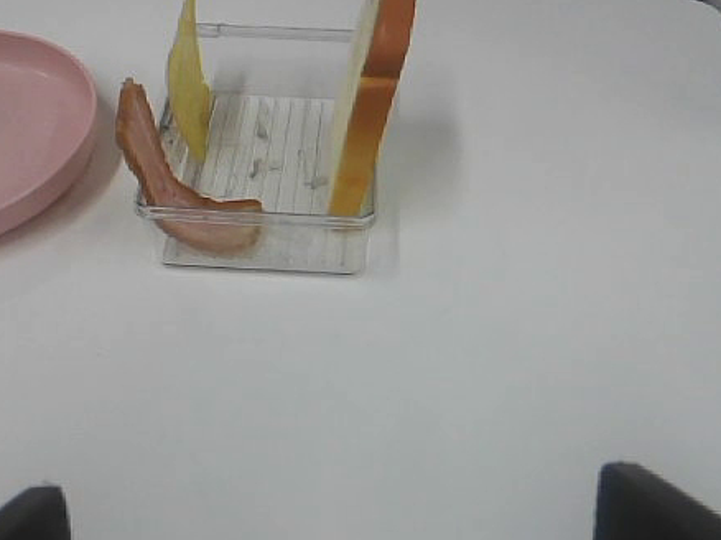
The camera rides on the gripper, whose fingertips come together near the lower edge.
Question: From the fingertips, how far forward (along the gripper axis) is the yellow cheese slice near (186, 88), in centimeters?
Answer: It's 44.2 cm.

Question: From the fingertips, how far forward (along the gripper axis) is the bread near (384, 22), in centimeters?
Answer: It's 34.6 cm.

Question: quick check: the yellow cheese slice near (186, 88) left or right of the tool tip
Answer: I'd say left.

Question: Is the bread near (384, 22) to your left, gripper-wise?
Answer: no

